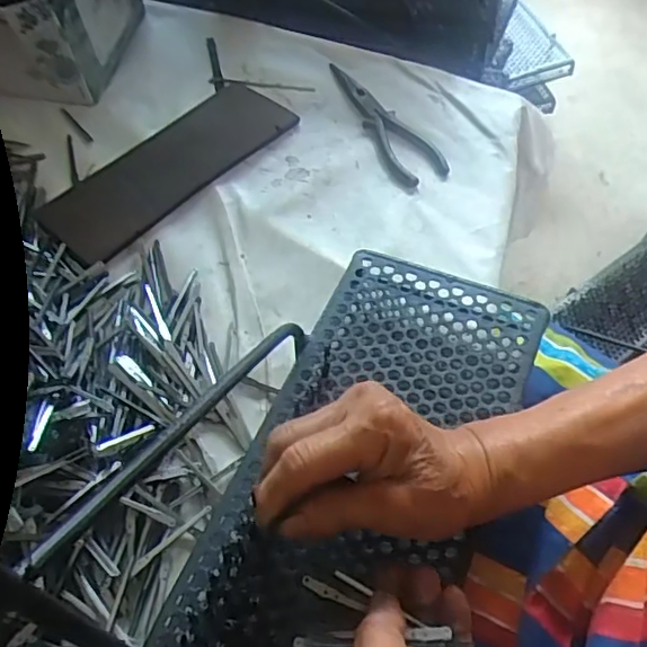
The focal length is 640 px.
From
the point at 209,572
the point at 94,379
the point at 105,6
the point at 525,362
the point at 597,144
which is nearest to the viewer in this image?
the point at 209,572

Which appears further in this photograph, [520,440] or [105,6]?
[105,6]

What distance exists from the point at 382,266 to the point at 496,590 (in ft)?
0.79

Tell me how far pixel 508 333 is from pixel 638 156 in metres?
1.26

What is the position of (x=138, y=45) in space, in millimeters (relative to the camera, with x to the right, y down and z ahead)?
(-210, -315, 727)

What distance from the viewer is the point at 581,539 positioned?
0.40 meters

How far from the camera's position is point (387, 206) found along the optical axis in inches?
23.53

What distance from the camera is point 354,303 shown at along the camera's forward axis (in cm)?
46.1

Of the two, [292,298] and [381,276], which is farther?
[292,298]

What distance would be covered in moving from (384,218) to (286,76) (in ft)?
0.73

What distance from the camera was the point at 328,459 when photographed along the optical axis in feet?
0.96

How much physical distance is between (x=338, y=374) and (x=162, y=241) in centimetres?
23.7

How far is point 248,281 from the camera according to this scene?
1.803ft

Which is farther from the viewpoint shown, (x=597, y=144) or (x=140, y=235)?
(x=597, y=144)

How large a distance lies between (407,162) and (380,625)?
452 millimetres

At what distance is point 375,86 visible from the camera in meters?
0.68

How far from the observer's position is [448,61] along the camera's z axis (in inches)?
33.14

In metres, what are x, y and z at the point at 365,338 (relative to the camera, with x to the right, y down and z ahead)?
(0.029, 0.011, 0.444)

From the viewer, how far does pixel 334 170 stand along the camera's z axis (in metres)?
0.62

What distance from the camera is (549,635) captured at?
0.41 m

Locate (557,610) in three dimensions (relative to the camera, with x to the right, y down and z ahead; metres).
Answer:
(0.147, 0.180, 0.402)

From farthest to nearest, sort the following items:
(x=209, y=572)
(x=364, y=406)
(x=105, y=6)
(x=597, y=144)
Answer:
(x=597, y=144), (x=105, y=6), (x=209, y=572), (x=364, y=406)

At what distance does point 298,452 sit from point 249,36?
1.912 feet
